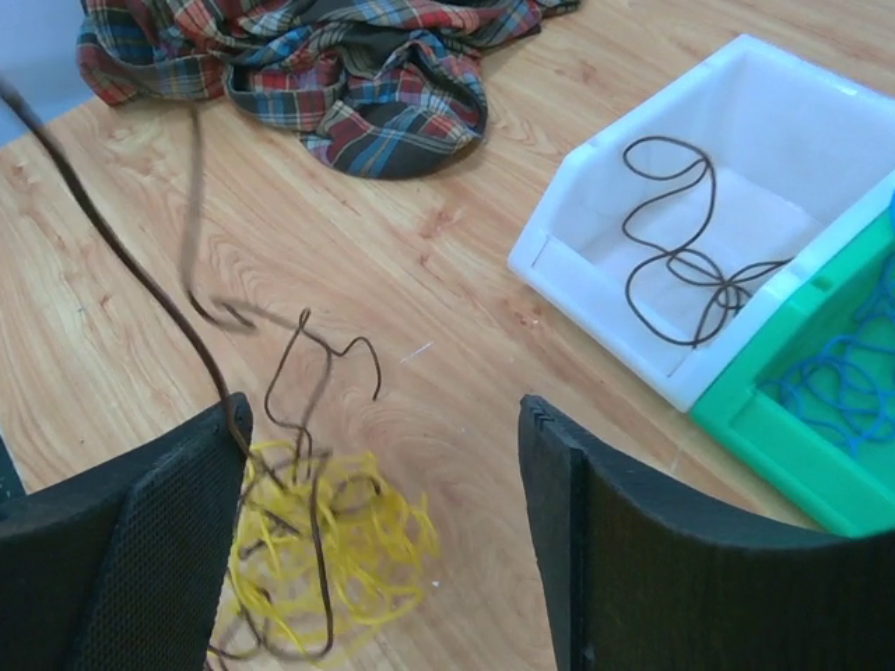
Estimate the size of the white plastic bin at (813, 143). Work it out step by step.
Actual size ≈ 18.6 cm
Edge pixels: (581, 326), (838, 76)
Size in the image = √((838 - 581)² + (326 - 76)²) = 359 px
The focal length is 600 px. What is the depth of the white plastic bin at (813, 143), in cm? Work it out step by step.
Distance = focal length · actual size / size in the image = 600 · 18.6 / 359 = 31.1 cm
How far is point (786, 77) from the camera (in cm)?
31.9
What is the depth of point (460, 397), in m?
0.323
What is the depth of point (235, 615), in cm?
27.7
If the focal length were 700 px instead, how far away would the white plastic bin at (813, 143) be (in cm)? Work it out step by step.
Distance = focal length · actual size / size in the image = 700 · 18.6 / 359 = 36.3 cm
